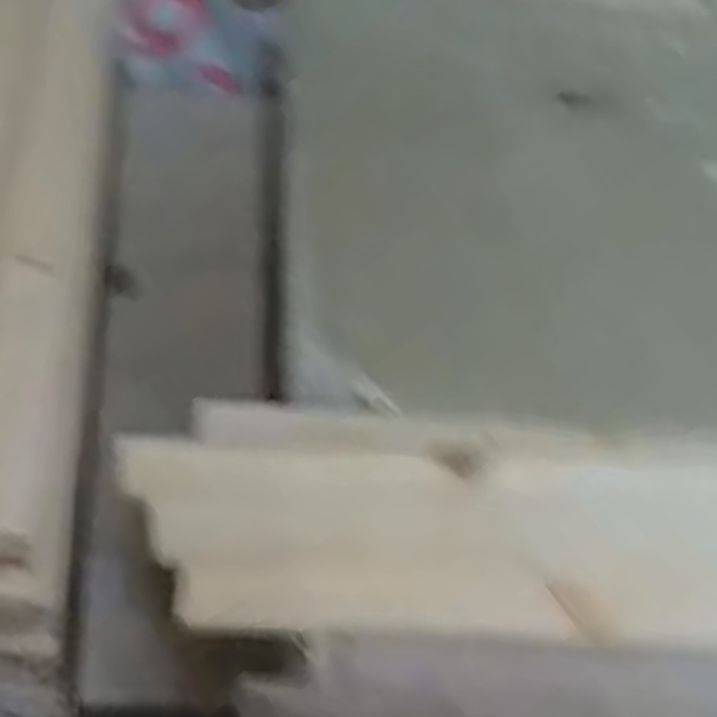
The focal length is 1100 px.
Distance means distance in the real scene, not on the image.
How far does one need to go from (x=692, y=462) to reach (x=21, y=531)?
316 millimetres

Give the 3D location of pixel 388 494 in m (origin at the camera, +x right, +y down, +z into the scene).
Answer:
(0.013, 0.060, 0.507)

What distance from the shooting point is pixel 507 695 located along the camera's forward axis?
0.449 metres

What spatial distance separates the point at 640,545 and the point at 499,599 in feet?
0.234

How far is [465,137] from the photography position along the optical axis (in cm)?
68.6

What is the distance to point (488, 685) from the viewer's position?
0.451 meters

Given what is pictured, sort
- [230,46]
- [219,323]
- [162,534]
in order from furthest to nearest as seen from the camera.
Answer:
[230,46] > [219,323] > [162,534]

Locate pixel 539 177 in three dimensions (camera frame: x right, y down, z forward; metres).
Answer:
(0.115, -0.115, 0.702)

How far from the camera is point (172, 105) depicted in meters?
1.090

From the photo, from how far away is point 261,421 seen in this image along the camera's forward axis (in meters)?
0.524

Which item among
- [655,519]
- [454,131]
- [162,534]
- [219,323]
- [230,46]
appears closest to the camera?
[162,534]

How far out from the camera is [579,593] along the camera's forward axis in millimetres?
491

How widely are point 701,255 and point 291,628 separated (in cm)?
39.3

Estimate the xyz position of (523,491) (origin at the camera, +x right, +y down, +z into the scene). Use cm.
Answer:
(7.4, 5.9, 51.4)

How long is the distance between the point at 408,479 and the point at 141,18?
757mm

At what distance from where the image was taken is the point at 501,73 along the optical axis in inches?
27.17

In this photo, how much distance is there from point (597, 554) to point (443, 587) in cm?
7.1

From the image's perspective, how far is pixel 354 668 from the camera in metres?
0.446

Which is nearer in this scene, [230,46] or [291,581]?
[291,581]

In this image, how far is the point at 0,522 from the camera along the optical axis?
1.241ft

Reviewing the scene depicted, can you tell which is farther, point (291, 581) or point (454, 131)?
point (454, 131)

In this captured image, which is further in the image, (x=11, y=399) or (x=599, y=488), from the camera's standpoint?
(x=599, y=488)

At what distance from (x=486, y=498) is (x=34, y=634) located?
205 mm
